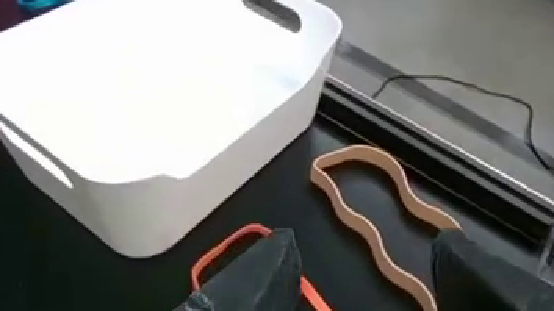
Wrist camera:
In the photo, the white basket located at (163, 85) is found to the left of the gripper.
